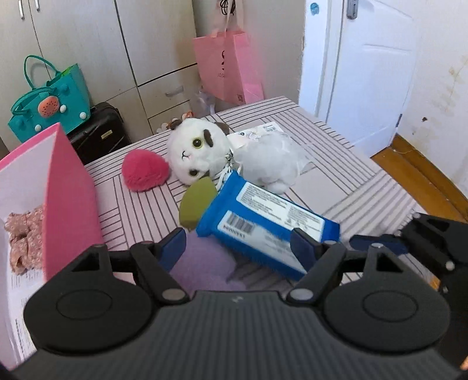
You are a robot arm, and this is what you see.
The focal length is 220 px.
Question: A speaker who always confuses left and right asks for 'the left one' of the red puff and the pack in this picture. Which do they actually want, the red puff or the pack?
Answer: the pack

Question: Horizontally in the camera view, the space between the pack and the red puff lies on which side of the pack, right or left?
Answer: left

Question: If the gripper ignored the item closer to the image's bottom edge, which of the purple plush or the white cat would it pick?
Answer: the white cat

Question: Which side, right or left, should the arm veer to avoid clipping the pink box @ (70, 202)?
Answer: right

